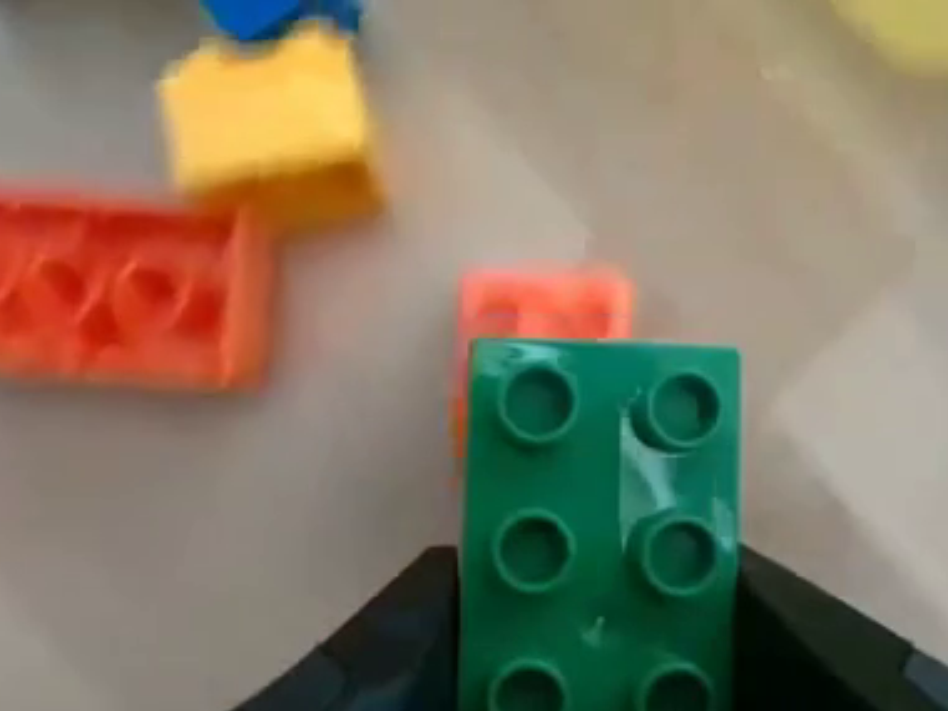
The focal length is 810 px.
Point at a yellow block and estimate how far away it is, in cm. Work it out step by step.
Location: (264, 110)
Opposite edges: (171, 151), (366, 115)
Size in pixels = √((366 - 171)² + (151 - 115)²) = 198 px
Real size ≈ 3.3 cm
Distance = focal length · real size / size in pixels = 810 · 3.3 / 198 = 13.5 cm
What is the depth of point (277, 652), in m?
0.168
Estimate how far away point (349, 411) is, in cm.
16.6
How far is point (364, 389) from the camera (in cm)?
16.6
